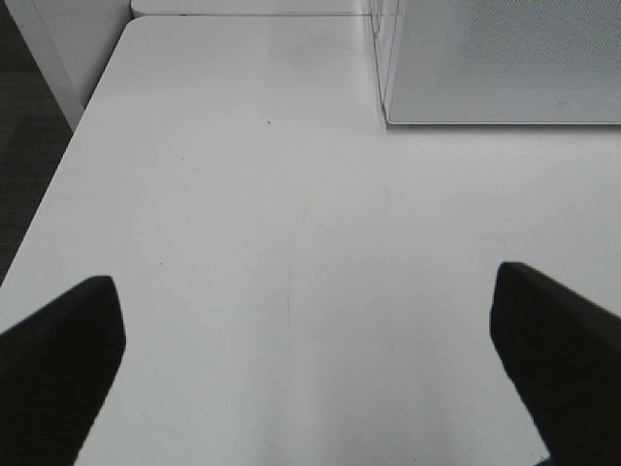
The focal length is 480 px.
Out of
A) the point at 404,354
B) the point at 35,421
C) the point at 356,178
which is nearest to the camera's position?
the point at 35,421

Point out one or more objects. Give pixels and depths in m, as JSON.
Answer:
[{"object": "microwave", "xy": [495, 58], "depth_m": 0.456}]

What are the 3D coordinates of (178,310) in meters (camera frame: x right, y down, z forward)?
(-0.108, 0.081, 0.397)

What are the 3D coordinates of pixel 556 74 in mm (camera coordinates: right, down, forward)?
(239, -133, 468)

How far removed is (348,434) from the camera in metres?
0.34

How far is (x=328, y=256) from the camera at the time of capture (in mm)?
429

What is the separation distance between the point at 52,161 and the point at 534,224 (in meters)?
1.43

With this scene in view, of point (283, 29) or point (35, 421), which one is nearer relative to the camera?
point (35, 421)

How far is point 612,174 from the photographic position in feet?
1.60

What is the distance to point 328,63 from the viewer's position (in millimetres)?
608

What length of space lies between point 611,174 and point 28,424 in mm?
543

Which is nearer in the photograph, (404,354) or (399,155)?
(404,354)

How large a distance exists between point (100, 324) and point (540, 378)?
9.7 centimetres

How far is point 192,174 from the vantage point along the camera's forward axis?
49.1 cm

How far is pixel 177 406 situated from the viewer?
34.9 cm

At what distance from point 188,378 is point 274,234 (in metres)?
0.14

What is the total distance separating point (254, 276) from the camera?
0.42 m

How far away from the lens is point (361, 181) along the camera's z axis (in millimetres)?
484
